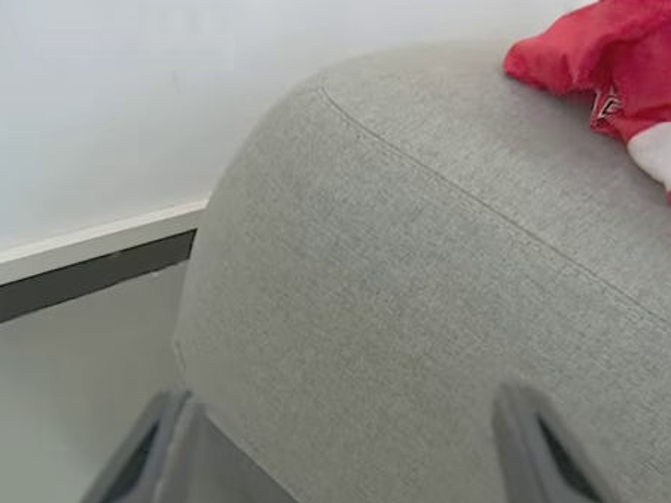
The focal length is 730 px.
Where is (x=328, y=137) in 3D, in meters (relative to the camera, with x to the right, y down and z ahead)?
(-0.004, -0.061, 0.405)

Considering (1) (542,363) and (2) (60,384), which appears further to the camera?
(2) (60,384)

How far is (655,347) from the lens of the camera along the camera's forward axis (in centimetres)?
31.5

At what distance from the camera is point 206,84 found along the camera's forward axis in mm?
690

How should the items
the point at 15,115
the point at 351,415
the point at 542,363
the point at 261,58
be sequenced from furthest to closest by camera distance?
the point at 261,58 → the point at 15,115 → the point at 351,415 → the point at 542,363

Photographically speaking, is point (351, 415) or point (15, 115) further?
point (15, 115)

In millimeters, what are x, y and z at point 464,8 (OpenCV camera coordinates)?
(161, -299, 948)

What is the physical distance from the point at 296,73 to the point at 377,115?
15.64 inches

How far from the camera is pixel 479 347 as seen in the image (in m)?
0.344

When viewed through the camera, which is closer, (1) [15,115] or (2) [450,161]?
(2) [450,161]

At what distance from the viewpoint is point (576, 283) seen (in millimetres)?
335

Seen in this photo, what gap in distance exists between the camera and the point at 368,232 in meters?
0.377

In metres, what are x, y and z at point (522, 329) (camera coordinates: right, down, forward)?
(0.087, 0.036, 0.336)

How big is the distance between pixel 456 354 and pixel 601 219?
0.094m

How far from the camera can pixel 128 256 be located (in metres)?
0.722

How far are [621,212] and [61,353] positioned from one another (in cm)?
48.4

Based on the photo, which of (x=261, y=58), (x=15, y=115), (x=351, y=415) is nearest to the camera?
(x=351, y=415)

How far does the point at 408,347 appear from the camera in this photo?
14.32 inches

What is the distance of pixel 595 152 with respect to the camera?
386mm

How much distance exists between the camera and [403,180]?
37.7 cm

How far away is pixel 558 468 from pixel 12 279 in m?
0.609

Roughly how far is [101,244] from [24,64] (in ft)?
0.621
